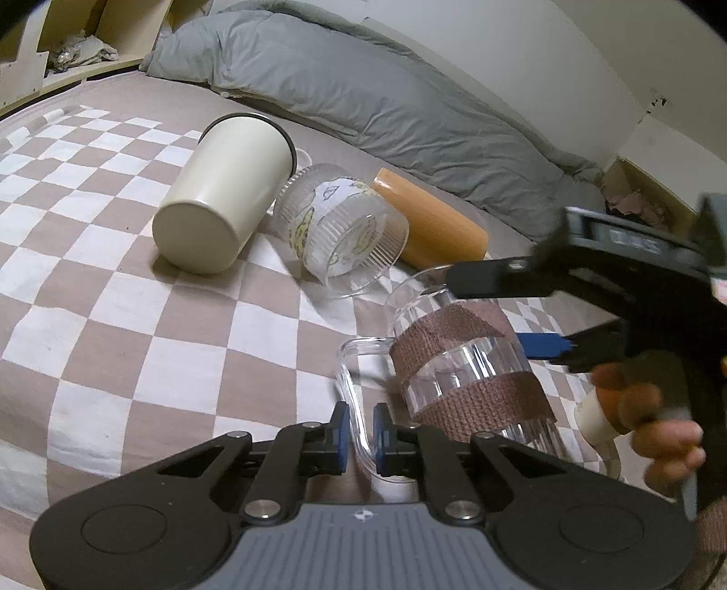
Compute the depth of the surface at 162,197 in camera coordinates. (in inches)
8.7in
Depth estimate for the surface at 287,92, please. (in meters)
0.711m
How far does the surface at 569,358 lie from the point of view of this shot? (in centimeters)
20.1cm
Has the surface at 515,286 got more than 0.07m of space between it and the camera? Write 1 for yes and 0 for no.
1
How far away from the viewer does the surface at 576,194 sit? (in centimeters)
123.4cm
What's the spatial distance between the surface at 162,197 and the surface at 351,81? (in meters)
0.816m
